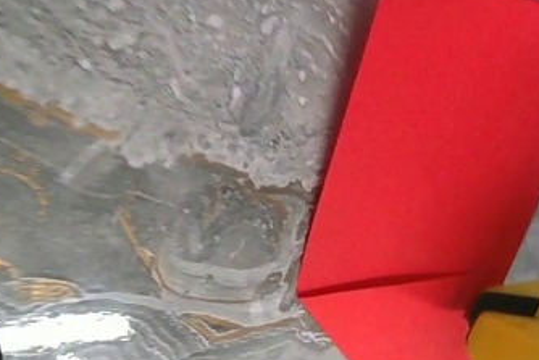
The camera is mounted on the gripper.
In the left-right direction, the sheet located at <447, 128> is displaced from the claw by 4.6 cm right.
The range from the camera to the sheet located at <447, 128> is 19.9 cm.
